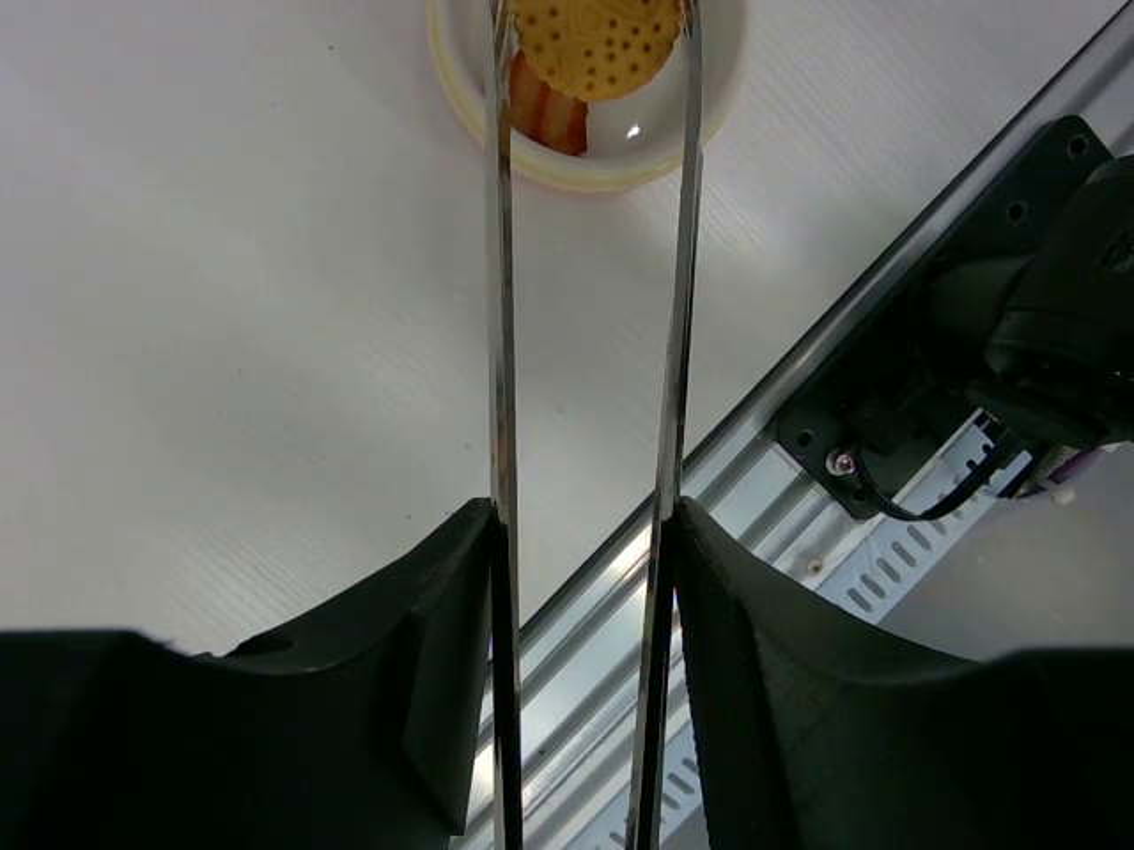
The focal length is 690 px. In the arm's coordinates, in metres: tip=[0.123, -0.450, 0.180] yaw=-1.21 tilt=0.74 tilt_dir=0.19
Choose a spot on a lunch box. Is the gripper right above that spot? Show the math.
Lunch box: at (458, 98)
Going straight down, the gripper lands at: (530, 417)
Error right in the image ~ -0.026 m
Error up in the image ~ 0.120 m
Image right, in the arm's axes = (cos(yaw), sin(yaw)) = (cos(-1.21), sin(-1.21)) = (0.353, -0.936)
Image up, in the arm's axes = (-sin(yaw), cos(yaw)) = (0.936, 0.353)
Move = error right * image right + error up * image up = -0.026 * (0.353, -0.936) + 0.120 * (0.936, 0.353) = (0.103, 0.067) m
Target = tip + move = (0.123, -0.450) + (0.103, 0.067) = (0.226, -0.383) m
Distance to move = sqrt(0.103**2 + 0.067**2) = 0.123 m
Lined up (within 0.02 m)? 0.123 >= 0.02, so no
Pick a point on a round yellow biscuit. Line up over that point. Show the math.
Round yellow biscuit: at (603, 45)
Going straight down, the gripper lands at: (530, 417)
Error right in the image ~ 0.016 m
Error up in the image ~ 0.119 m
Image right, in the arm's axes = (cos(yaw), sin(yaw)) = (cos(-1.21), sin(-1.21)) = (0.353, -0.936)
Image up, in the arm's axes = (-sin(yaw), cos(yaw)) = (0.936, 0.353)
Move = error right * image right + error up * image up = 0.016 * (0.353, -0.936) + 0.119 * (0.936, 0.353) = (0.117, 0.027) m
Target = tip + move = (0.123, -0.450) + (0.117, 0.027) = (0.240, -0.423) m
Distance to move = sqrt(0.117**2 + 0.027**2) = 0.120 m
Lined up to begin with (within 0.02 m)? 0.120 >= 0.02, so no
